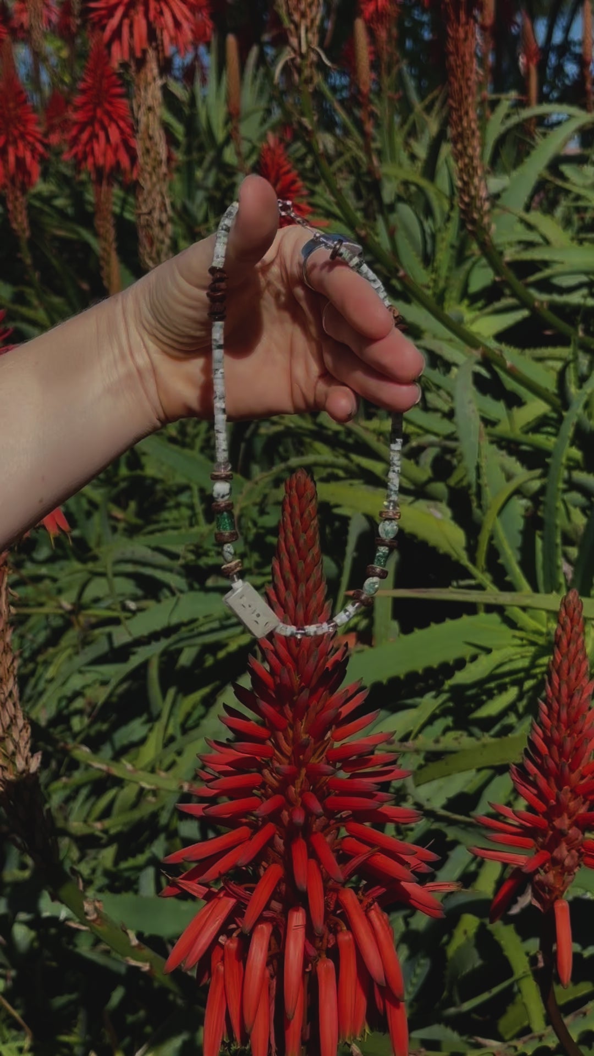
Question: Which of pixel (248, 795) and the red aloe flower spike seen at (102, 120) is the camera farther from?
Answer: the red aloe flower spike seen at (102, 120)

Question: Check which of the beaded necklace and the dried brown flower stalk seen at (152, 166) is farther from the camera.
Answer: the dried brown flower stalk

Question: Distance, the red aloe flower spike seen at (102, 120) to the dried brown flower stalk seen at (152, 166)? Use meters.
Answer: about 0.333 meters

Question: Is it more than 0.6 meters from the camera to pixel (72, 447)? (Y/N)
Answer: Y

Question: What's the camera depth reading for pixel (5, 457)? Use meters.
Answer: about 0.731 meters

